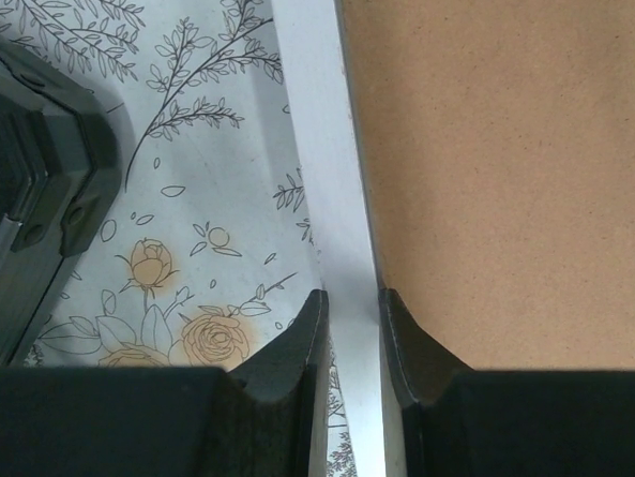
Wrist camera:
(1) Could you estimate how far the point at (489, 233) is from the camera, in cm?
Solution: About 16.0 centimetres
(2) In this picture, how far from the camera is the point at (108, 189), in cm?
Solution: About 15.7 centimetres
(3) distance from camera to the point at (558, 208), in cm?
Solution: About 15.4 centimetres
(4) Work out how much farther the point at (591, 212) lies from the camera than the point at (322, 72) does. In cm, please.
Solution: About 2.4 centimetres
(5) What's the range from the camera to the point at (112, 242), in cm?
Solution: About 18.3 centimetres
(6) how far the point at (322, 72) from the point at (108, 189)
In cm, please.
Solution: About 8.1 centimetres
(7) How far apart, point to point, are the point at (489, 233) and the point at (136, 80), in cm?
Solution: About 13.5 centimetres
